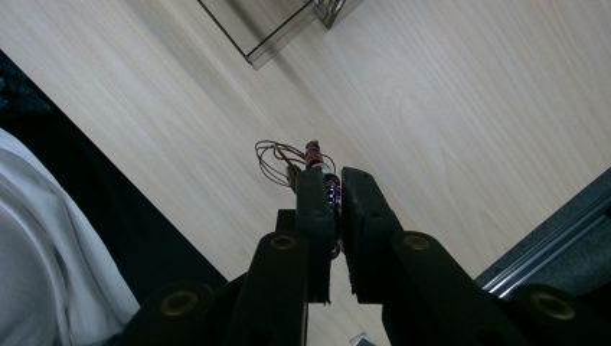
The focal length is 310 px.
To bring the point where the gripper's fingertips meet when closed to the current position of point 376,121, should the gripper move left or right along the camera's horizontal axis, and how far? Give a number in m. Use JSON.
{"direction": "right", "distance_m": 0.064}

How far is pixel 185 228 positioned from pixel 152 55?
0.17m

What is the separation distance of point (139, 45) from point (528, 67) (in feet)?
1.26

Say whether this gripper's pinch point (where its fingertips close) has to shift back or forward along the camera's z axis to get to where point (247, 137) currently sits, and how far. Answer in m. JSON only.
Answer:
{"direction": "forward", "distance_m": 0.193}

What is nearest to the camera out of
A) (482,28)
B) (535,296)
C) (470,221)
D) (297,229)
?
(535,296)

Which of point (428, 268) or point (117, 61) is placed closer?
point (428, 268)

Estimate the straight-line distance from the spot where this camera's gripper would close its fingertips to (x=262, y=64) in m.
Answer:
0.21

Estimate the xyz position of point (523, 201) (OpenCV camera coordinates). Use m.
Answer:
(0.246, 0.032, 0.349)

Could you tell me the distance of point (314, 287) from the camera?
82mm

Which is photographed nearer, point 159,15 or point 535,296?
point 535,296

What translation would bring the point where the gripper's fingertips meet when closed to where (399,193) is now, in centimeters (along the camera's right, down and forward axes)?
(9.2, 1.6, 22.0)

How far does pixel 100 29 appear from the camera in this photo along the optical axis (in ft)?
0.91

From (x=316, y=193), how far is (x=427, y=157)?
269 mm

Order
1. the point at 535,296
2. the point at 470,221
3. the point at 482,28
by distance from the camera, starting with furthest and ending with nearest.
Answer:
the point at 470,221 → the point at 482,28 → the point at 535,296

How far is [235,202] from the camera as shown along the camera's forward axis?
312 mm

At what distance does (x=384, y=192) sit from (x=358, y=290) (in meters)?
0.26

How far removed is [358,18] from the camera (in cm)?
29.9

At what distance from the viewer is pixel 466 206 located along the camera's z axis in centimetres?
34.3

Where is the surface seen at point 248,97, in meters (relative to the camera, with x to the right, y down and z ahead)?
(-0.054, -0.072, 0.300)

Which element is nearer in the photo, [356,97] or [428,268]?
[428,268]

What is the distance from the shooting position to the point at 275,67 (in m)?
0.30

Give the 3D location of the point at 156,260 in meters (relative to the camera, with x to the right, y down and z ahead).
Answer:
(-0.173, 0.102, 0.362)

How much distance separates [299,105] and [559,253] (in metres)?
1.44

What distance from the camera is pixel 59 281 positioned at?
1.038 feet

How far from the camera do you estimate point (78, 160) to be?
354 millimetres

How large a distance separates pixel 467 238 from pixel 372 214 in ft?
1.06

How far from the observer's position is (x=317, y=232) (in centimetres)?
8.0
